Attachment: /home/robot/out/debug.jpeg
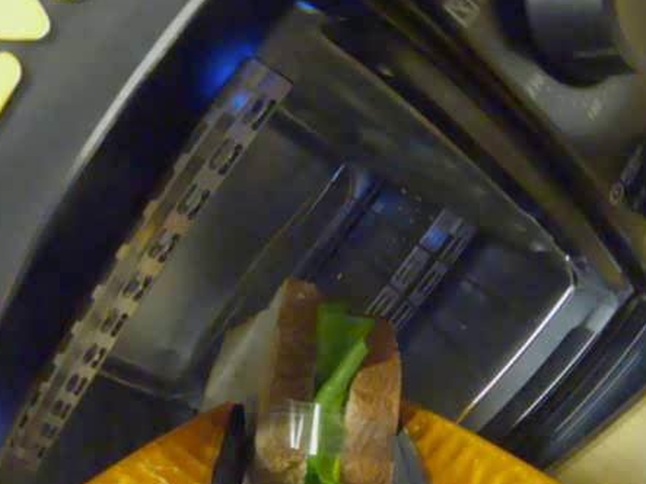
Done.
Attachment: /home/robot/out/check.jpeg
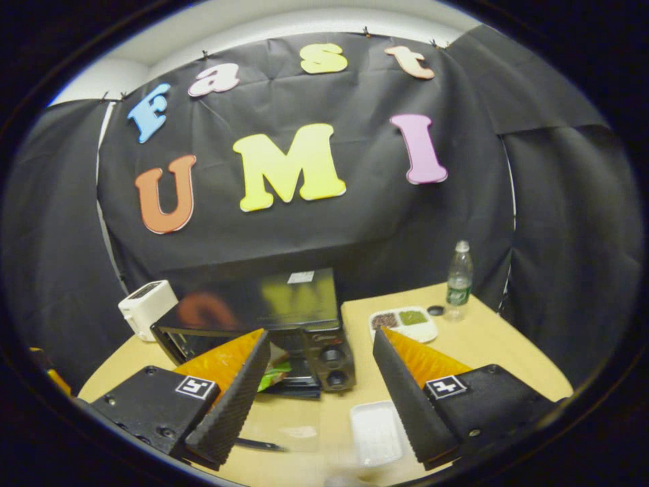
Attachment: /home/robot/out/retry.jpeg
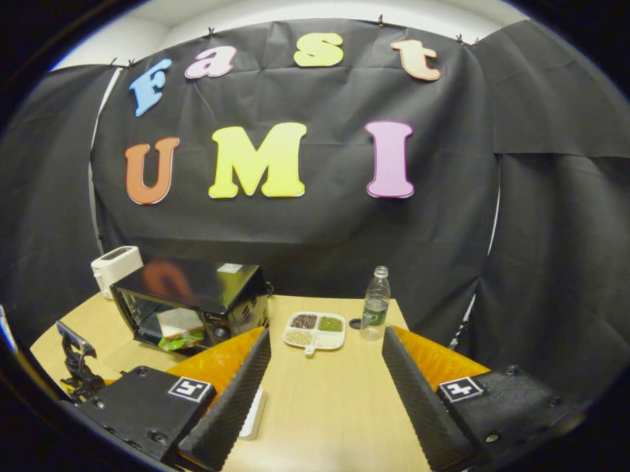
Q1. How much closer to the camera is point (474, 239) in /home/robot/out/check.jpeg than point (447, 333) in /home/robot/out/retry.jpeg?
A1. 15.0 cm

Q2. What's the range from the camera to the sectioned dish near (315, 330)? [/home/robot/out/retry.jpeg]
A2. 54.2 cm

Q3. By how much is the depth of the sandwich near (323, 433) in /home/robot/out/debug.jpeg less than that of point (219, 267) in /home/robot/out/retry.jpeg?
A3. 42.5 cm

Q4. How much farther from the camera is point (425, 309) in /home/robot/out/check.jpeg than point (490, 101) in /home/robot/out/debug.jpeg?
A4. 40.9 cm

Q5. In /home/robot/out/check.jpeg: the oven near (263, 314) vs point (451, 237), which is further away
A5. point (451, 237)

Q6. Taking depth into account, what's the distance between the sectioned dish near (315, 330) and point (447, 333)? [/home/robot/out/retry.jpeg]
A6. 70.8 cm

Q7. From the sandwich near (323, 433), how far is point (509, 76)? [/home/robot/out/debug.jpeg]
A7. 10.6 cm

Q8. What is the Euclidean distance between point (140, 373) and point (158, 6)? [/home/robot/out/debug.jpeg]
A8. 43.3 cm

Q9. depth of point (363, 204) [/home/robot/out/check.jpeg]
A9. 67.4 cm

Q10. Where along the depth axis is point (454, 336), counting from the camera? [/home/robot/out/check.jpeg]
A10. 37.6 cm

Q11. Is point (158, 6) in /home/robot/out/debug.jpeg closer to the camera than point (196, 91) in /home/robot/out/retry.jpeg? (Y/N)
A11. Y

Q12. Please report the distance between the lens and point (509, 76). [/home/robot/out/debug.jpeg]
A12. 9.1 cm

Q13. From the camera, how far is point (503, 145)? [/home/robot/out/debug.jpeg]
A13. 11.2 cm

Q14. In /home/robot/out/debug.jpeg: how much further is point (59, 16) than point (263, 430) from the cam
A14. 29.5 cm

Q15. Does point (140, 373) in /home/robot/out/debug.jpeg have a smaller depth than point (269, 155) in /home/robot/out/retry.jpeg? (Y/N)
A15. Y

